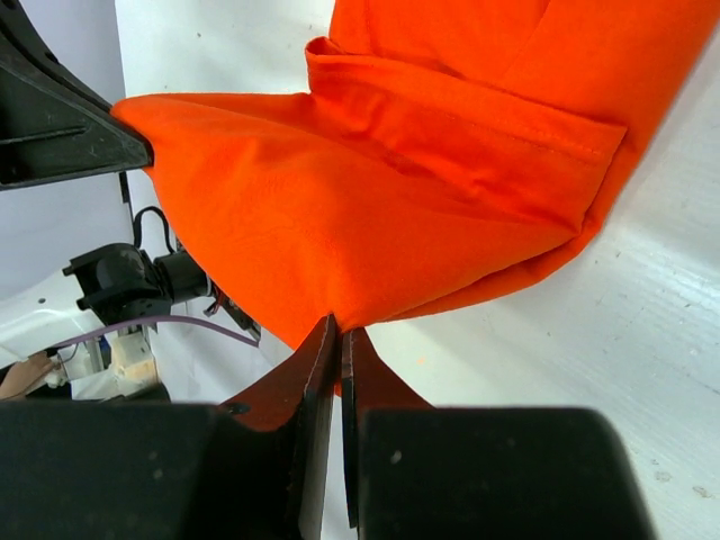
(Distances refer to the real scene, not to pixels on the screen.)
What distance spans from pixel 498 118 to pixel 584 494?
8.28 inches

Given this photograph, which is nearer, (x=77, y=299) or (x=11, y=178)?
(x=11, y=178)

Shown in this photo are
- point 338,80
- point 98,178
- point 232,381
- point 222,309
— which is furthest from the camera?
point 98,178

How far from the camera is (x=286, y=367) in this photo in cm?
9.7

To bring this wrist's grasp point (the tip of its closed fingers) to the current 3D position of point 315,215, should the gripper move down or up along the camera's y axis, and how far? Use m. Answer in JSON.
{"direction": "up", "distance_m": 0.040}

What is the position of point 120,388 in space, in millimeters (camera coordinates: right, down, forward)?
(-523, 244, 954)

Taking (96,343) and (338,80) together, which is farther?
(96,343)

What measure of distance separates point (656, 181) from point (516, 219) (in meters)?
0.058

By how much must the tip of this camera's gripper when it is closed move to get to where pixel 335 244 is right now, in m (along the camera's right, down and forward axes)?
(-0.002, -0.028, 0.004)

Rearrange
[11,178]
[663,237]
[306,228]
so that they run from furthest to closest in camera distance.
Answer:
[11,178] → [663,237] → [306,228]

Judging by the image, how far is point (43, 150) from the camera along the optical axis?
234mm

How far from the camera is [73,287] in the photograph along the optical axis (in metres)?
0.459

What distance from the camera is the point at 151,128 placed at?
0.229 metres

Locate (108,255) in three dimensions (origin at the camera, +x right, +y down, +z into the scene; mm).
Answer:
(-278, -23, 482)

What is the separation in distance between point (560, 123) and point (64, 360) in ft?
4.819

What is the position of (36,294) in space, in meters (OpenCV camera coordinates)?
(-0.334, 0.018, 0.449)

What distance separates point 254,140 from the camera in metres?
0.198

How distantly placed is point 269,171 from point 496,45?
0.125 metres

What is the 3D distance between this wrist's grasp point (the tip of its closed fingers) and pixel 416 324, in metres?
0.176

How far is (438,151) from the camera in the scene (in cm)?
24.3

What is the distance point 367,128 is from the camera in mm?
275

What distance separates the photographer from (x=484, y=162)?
22.5cm

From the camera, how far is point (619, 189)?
0.632 ft

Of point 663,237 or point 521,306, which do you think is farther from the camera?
point 521,306

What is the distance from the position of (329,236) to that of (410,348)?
19.3 cm

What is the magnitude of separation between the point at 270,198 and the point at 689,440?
220mm

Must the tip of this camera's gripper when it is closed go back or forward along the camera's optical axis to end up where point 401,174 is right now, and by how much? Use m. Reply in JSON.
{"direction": "forward", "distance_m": 0.089}
